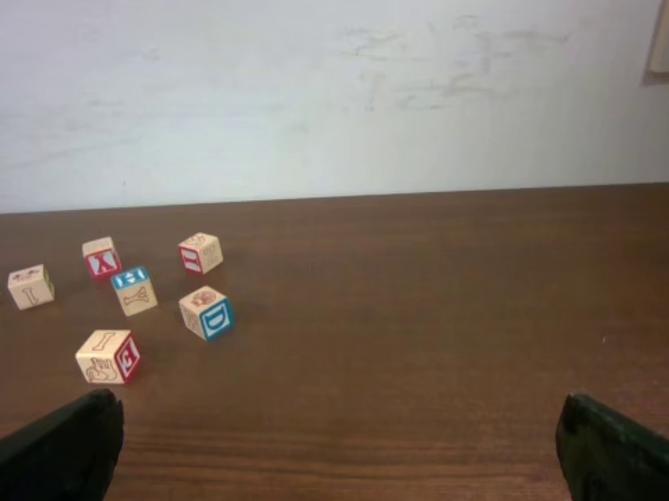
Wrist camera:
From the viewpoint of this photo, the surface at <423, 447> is 282 mm away.
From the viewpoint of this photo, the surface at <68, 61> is 570 mm away.
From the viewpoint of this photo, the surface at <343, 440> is 292 mm away.
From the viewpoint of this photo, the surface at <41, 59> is 570 mm away.
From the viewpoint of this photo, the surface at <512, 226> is 530 mm away.
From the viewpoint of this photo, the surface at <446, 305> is 408 mm away.
